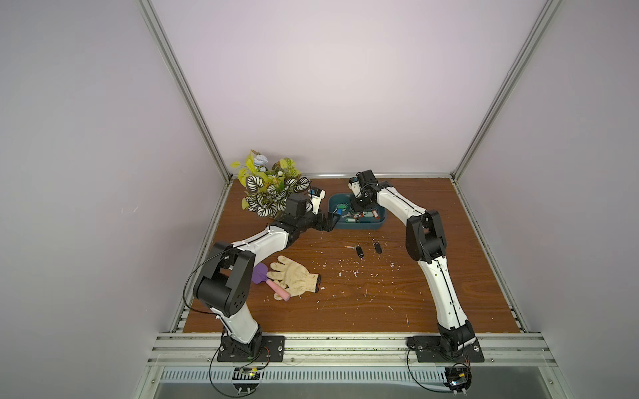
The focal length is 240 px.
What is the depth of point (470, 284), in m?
0.884
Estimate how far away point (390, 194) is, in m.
0.785
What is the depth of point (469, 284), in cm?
88.3
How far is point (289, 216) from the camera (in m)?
0.739
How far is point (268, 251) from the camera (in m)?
0.605
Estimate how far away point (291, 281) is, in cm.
88.9
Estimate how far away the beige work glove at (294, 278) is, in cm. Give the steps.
Edge pixels: (270, 266), (317, 291)
Actual size ≈ 20.5 cm
Size in pixels = sqrt((317 - 270)^2 + (291 - 266)^2) = 53 px
Depth = focal length * actual size / size in pixels = 240 * 20.5 / 53 = 92.8 cm
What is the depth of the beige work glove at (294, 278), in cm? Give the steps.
Edge pixels: (287, 291), (300, 266)
Actual size ≈ 10.0 cm
Size in pixels = sqrt((300 - 287)^2 + (291 - 266)^2) = 28 px
Depth = focal length * actual size / size in pixels = 240 * 10.0 / 28 = 85.7 cm
